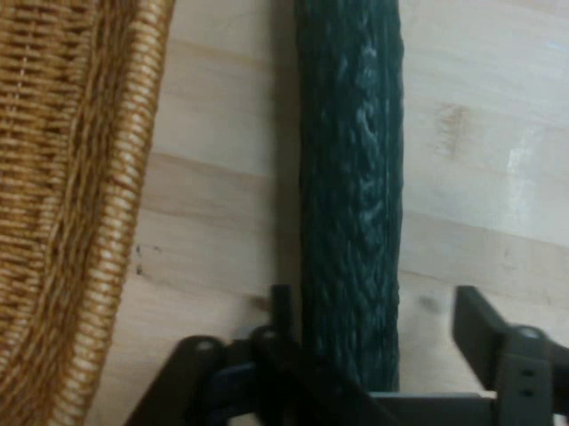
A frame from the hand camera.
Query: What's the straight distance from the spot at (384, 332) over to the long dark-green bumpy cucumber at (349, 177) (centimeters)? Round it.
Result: 5cm.
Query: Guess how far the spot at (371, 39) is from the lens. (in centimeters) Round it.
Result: 19cm.
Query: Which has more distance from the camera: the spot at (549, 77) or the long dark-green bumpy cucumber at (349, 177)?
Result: The spot at (549, 77).
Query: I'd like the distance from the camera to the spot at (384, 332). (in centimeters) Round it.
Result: 18cm.
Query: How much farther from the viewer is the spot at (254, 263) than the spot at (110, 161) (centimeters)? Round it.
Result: 7cm.
